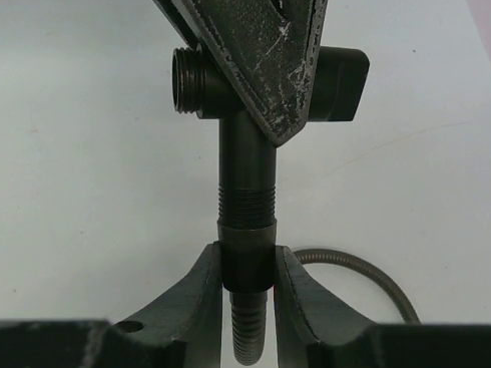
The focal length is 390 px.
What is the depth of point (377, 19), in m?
0.489
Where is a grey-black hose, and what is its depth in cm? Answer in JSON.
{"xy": [363, 265], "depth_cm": 39.0}
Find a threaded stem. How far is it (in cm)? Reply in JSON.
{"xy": [189, 75], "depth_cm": 11.6}
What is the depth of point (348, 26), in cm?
46.6
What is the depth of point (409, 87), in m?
0.484
